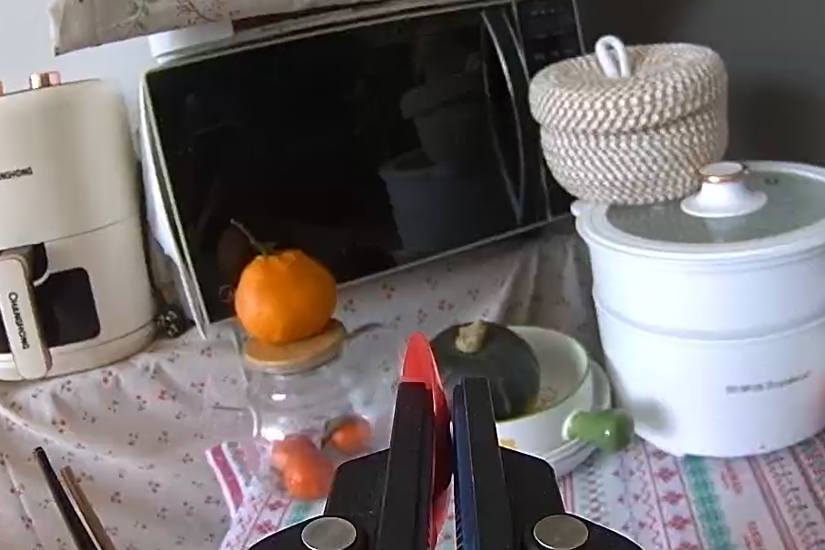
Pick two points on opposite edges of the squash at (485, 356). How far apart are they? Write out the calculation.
True size ≈ 7.7 cm
Opposite edges: (473, 322), (508, 418)
Apparent size = √((508 - 473)² + (418 - 322)²) = 102 px
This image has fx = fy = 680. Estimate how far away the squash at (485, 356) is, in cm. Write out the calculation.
Depth = focal length · true size / apparent size = 680 · 7.7 / 102 = 51.3 cm
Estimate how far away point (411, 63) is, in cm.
64.4
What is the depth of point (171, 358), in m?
0.637
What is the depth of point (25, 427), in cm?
57.2
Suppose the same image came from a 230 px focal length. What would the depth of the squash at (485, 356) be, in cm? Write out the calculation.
Depth = focal length · true size / apparent size = 230 · 7.7 / 102 = 17.4 cm
